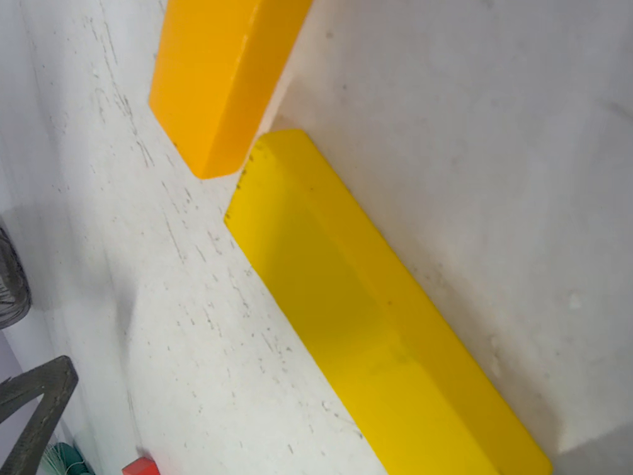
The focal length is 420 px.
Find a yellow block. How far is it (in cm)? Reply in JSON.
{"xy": [469, 469], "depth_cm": 8.4}
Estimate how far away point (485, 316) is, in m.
0.088
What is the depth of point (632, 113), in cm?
6.1
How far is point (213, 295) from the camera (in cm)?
16.2
